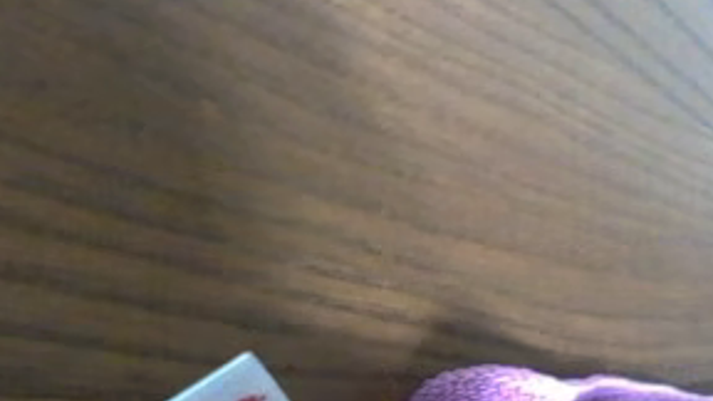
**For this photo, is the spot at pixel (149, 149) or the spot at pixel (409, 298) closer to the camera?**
the spot at pixel (149, 149)

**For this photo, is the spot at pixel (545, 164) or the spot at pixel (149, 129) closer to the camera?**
the spot at pixel (149, 129)

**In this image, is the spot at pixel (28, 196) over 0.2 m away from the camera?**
no

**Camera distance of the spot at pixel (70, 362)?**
0.103 m

